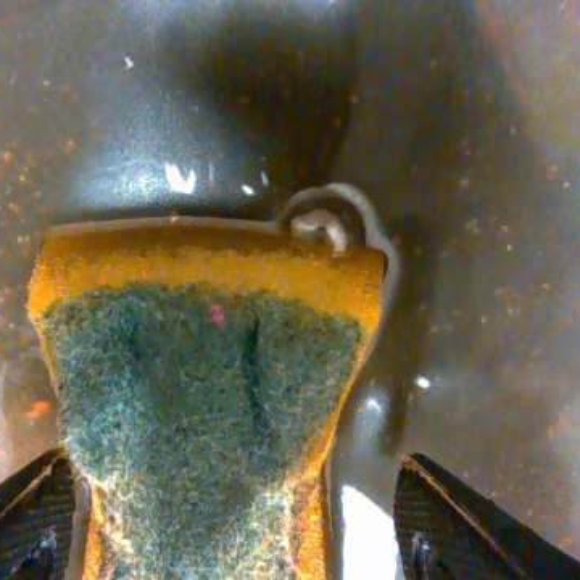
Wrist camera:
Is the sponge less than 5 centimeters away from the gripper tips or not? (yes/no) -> Yes.
